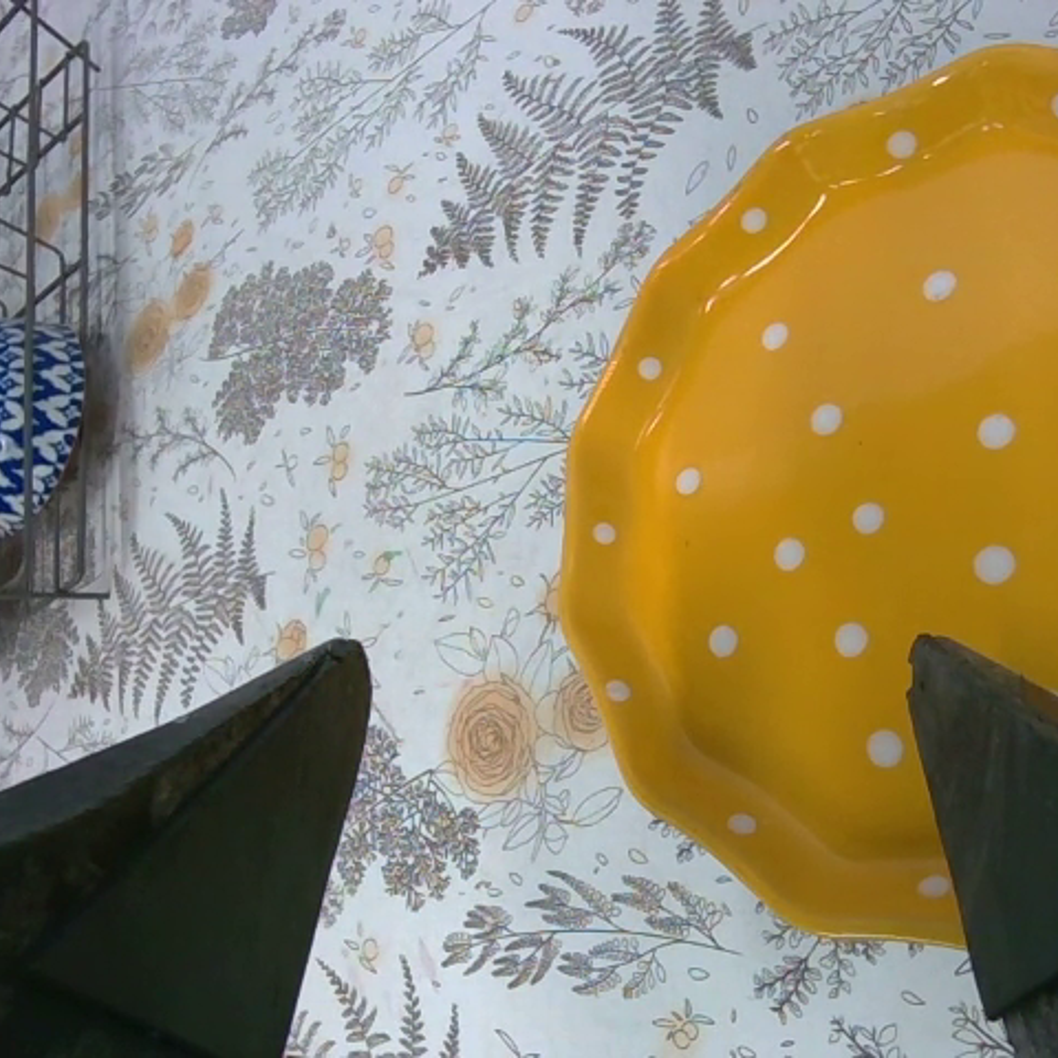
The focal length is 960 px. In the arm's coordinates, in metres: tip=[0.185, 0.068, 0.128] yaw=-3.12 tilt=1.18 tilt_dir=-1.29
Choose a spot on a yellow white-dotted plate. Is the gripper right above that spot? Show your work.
Yellow white-dotted plate: pixel (1043, 402)
Spot straight below the gripper: (837, 689)
Gap right in the image ~ 0.050 m
Gap up in the image ~ 0.058 m
Image right, in the arm's axes = (cos(yaw), sin(yaw)) = (cos(-3.12), sin(-3.12)) = (-1.000, -0.022)
Image up, in the arm's axes = (-sin(yaw), cos(yaw)) = (0.022, -1.000)
Move = gap right * image right + gap up * image up = 0.050 * (-1.000, -0.022) + 0.058 * (0.022, -1.000) = (-0.049, -0.059) m
Target = tip + move = (0.185, 0.068) + (-0.049, -0.059) = (0.136, 0.009) m
Length of the move = sqrt((-0.049)**2 + (-0.059)**2) = 0.077 m
Lined up (within 0.02 m)? 0.077 >= 0.02, so no
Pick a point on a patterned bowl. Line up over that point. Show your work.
Patterned bowl: pixel (25, 452)
Spot straight below the gripper: (837, 689)
Gap right in the image ~ -0.397 m
Gap up in the image ~ 0.130 m
Image right, in the arm's axes = (cos(yaw), sin(yaw)) = (cos(-3.12), sin(-3.12)) = (-1.000, -0.022)
Image up, in the arm's axes = (-sin(yaw), cos(yaw)) = (0.022, -1.000)
Move = gap right * image right + gap up * image up = -0.397 * (-1.000, -0.022) + 0.130 * (0.022, -1.000) = (0.400, -0.121) m
Target = tip + move = (0.185, 0.068) + (0.400, -0.121) = (0.585, -0.053) m
Length of the move = sqrt(0.400**2 + (-0.121)**2) = 0.418 m
Lined up before the move (within 0.02 m)? 0.418 >= 0.02, so no
